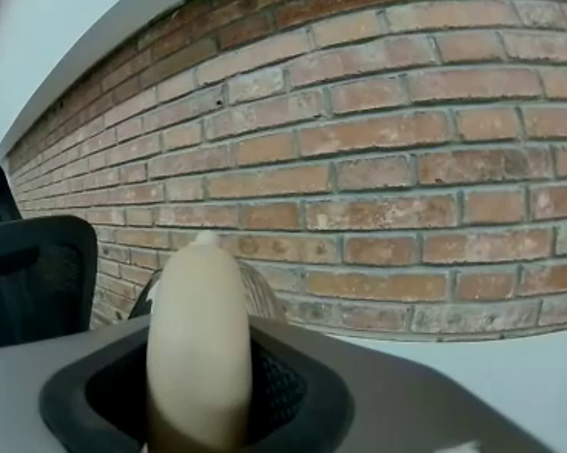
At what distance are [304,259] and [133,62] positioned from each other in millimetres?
644

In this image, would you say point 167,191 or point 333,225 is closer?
point 333,225

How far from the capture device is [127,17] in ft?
1.020

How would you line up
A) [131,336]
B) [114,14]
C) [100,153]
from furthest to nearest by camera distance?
[100,153] > [114,14] > [131,336]

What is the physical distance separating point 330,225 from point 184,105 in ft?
1.255

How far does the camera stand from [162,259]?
529mm

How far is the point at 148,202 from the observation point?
0.509 metres

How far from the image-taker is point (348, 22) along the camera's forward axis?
31.6 centimetres

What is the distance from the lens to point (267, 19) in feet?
1.126

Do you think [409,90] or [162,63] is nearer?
[409,90]

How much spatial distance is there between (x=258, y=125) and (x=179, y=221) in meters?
0.273

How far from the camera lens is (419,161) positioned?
344 millimetres

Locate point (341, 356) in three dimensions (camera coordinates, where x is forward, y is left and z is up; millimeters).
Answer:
(79, -21, -44)

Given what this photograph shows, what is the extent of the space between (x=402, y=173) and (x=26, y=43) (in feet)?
4.246

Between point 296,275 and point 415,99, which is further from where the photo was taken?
point 296,275

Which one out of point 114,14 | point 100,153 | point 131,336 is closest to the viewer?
point 131,336

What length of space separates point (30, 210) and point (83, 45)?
118.6cm

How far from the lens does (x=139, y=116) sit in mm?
469

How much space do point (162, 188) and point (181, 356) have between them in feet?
1.652

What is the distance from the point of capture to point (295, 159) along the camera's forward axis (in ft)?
1.296

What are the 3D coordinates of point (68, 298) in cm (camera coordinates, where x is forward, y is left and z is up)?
(25.7, 31.8, -12.6)

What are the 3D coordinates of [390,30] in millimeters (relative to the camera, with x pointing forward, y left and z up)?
(304, -193, 295)

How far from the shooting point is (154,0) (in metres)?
0.296
